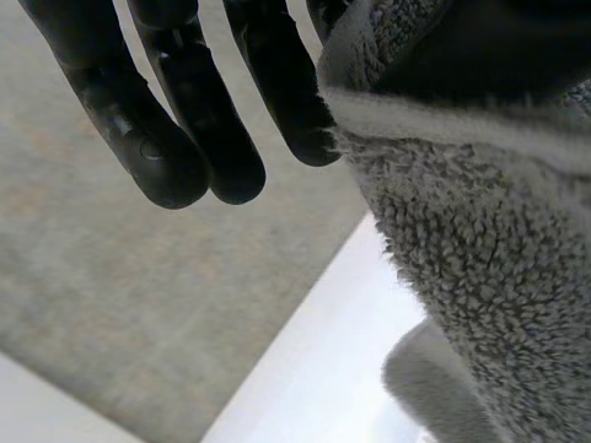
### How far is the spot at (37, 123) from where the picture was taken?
66.4 centimetres.

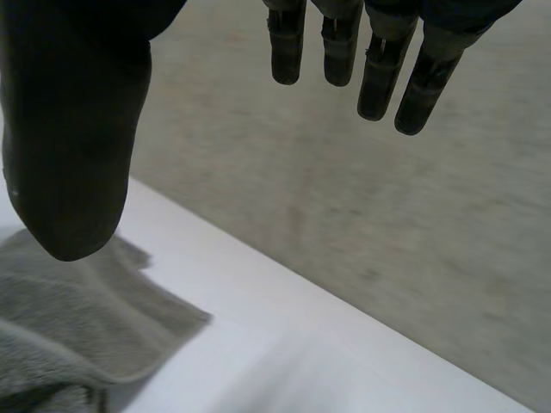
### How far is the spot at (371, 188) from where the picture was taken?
62.6 centimetres.

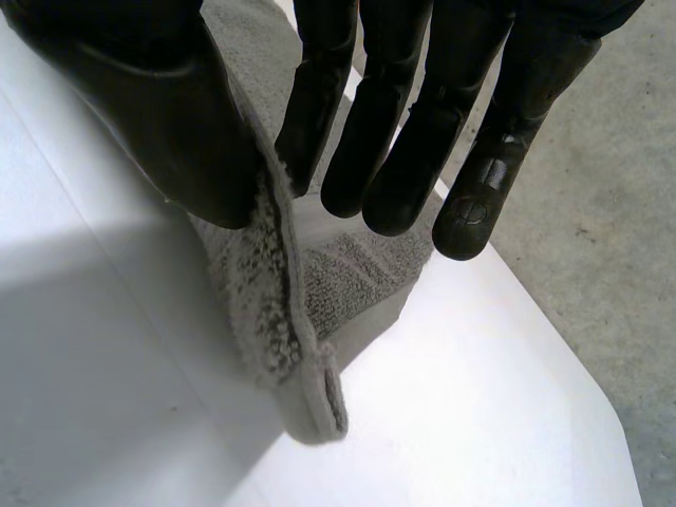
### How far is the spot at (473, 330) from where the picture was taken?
34.8 centimetres.

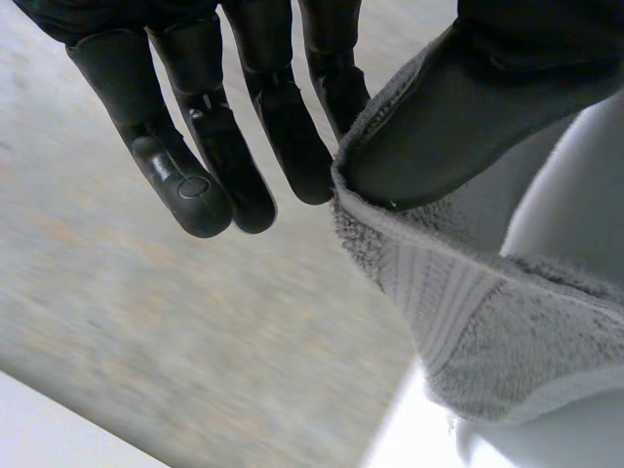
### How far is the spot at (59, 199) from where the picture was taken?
59.0 centimetres.

